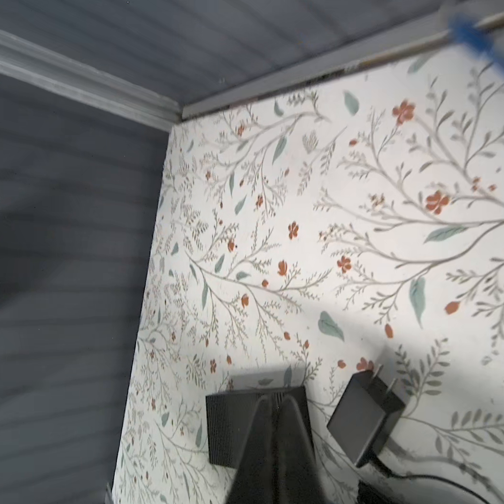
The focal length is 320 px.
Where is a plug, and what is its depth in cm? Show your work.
Location: (369, 409)
Endpoints: (344, 453), (383, 382)
Size in pixels = sqrt((383 - 344)**2 + (453 - 382)**2) = 81 px
True size ~ 5.6 cm
Depth = focal length * true size / size in pixels = 320 * 5.6 / 81 = 22.1 cm
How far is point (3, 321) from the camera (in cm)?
53.8
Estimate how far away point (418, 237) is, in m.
0.238
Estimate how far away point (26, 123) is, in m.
0.529
